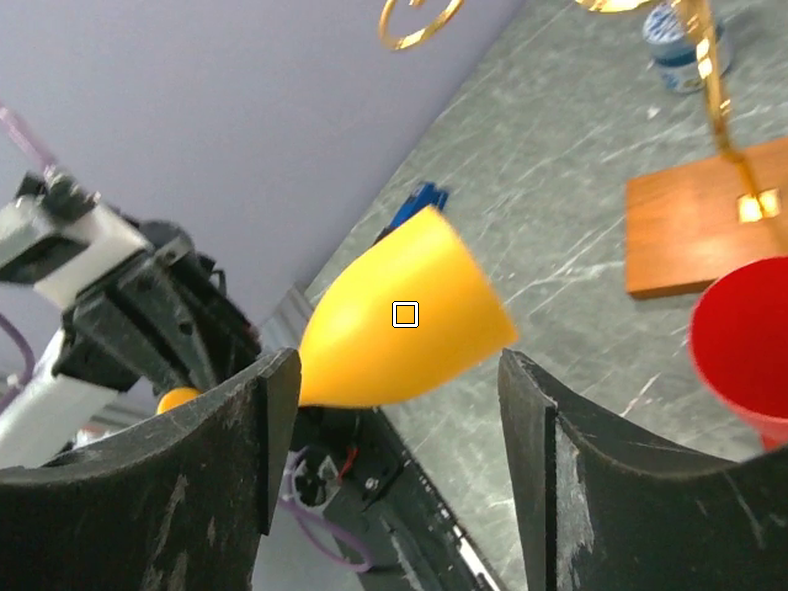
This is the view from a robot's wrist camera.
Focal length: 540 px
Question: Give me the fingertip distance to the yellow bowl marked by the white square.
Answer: about 8.8 centimeters

